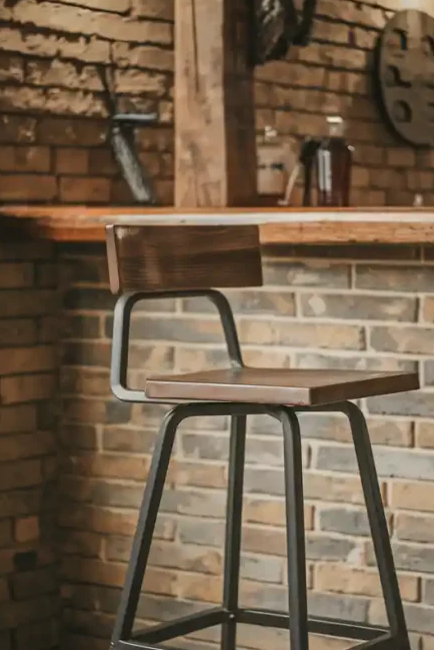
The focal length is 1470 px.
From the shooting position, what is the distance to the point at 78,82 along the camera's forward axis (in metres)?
3.98

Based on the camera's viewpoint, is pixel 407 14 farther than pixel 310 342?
Yes

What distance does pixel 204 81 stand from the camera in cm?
384

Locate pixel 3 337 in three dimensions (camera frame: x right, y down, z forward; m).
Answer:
(-0.54, 0.03, 3.75)

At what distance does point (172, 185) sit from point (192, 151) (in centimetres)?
50

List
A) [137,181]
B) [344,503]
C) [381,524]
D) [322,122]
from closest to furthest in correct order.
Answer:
[381,524] → [344,503] → [137,181] → [322,122]

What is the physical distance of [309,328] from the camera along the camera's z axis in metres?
3.41

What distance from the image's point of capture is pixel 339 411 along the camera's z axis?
316 cm

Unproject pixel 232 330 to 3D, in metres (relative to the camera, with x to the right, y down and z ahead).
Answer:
(0.03, 0.01, 3.10)

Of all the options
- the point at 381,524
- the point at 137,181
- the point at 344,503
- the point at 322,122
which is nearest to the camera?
the point at 381,524

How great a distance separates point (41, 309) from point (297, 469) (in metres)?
1.39

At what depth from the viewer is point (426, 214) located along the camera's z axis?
3.07m

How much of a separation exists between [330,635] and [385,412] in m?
0.53

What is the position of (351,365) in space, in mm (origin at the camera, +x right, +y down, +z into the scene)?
(307, 94, 3345)

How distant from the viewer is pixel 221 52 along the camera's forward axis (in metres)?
3.82

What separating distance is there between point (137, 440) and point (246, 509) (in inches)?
14.6

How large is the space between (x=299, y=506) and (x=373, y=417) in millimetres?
728

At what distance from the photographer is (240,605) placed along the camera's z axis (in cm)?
353

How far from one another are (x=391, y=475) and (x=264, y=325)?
0.48 metres

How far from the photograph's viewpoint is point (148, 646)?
8.96ft

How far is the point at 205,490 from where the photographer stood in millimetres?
3591

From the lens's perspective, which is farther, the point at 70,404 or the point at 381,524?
the point at 70,404
